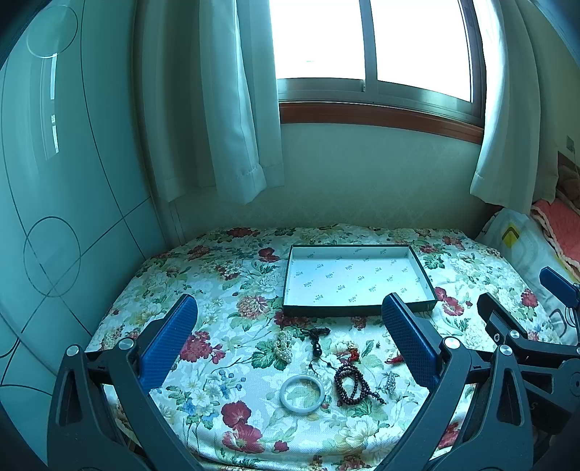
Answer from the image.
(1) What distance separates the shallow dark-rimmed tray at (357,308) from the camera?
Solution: Approximately 40.3 centimeters
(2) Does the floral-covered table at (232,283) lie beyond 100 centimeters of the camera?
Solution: No
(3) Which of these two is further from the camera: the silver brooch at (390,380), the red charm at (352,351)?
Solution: The red charm
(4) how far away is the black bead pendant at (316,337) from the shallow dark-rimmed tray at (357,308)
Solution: Approximately 9.7 centimeters
